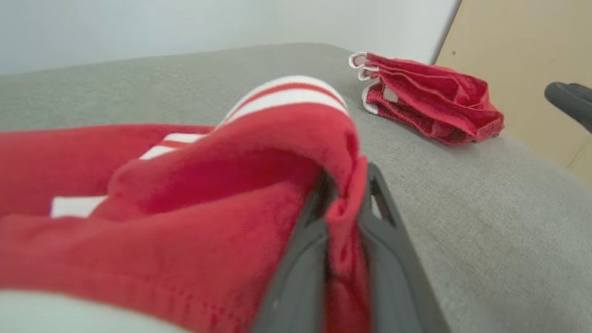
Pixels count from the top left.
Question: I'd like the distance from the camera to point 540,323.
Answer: ~19.0 centimeters

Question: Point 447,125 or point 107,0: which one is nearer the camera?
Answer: point 447,125

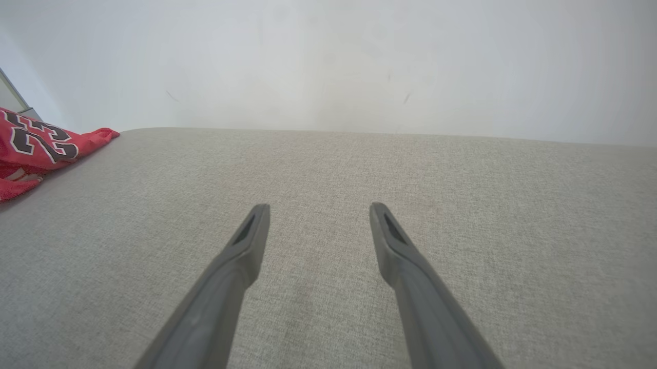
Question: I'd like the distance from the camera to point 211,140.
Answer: ~36.1 centimeters

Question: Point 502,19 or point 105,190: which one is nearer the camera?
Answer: point 105,190

